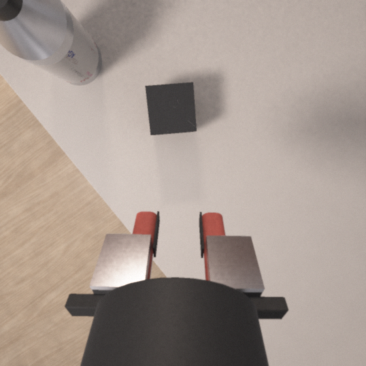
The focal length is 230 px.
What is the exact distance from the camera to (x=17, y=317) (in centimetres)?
117.5

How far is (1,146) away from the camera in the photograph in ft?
3.280

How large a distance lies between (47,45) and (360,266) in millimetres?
513

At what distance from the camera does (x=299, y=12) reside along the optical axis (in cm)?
29.3

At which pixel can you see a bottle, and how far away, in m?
[50,39], 0.188 m

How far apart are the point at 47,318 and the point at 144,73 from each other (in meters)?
1.388

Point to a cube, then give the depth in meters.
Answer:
(171, 108), 0.257 meters

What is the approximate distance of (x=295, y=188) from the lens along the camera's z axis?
0.341 m

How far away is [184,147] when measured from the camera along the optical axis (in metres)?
0.320

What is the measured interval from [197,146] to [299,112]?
150mm

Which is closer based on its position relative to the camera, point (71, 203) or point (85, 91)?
point (85, 91)

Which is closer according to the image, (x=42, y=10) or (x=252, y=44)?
(x=42, y=10)

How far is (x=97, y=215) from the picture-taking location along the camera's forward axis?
1.087 m

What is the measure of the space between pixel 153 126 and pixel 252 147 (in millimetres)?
148

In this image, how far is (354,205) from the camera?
0.352 m

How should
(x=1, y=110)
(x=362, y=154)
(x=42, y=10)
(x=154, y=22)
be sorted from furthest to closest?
(x=1, y=110), (x=362, y=154), (x=154, y=22), (x=42, y=10)

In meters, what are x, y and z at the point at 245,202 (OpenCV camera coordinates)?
(0.094, 0.029, 0.342)

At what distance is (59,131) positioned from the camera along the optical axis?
0.307 meters

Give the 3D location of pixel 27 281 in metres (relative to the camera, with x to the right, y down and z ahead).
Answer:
(-0.778, 0.491, 1.137)
